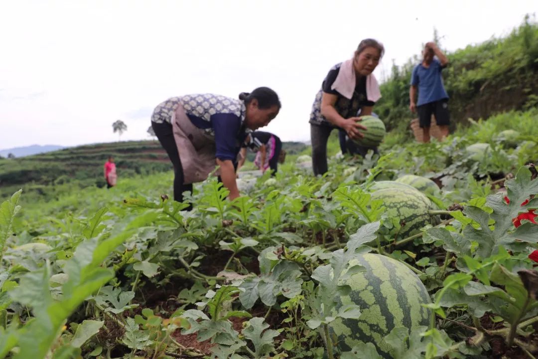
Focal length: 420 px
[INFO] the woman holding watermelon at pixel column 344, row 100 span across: 1.6 feet
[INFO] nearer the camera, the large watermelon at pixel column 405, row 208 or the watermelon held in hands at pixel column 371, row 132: The large watermelon
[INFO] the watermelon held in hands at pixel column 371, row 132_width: 0.9 feet
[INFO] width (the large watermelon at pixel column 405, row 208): 0.9 feet
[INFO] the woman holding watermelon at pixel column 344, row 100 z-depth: 12.0 feet
